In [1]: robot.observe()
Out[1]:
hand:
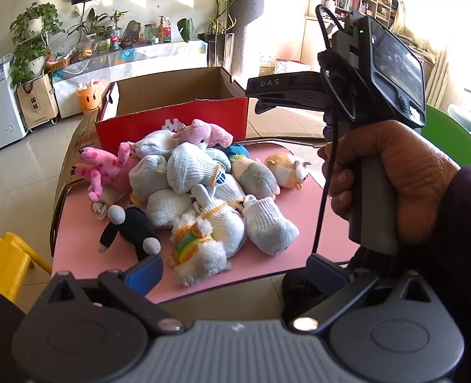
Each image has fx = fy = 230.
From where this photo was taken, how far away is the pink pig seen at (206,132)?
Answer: 0.387 meters
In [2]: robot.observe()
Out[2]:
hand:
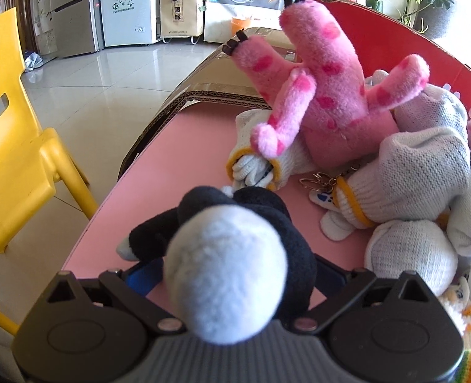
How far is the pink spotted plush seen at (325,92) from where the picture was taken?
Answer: 0.115 meters
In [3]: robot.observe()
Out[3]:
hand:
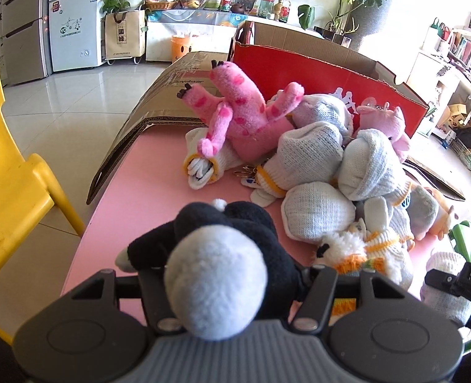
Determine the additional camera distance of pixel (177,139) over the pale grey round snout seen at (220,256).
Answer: 0.289 meters
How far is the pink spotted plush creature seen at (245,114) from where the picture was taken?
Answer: 0.216 meters
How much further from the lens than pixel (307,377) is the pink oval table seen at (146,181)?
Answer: 0.239 meters
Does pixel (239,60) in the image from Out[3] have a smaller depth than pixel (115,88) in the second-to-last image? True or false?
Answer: true
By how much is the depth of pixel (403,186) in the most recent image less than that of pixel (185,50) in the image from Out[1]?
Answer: 1.210 meters
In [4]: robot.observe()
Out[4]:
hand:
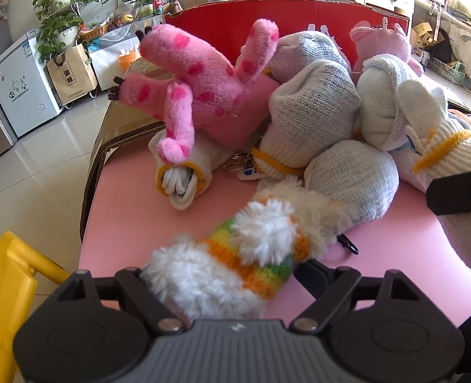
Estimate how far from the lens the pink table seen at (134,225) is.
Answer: 0.201 meters
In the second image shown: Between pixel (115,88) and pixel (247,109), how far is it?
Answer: 0.903 meters
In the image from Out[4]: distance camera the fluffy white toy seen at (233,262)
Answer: 0.102 meters
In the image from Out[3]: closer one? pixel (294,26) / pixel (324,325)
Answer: pixel (324,325)
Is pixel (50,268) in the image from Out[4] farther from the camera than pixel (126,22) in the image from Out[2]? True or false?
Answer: false
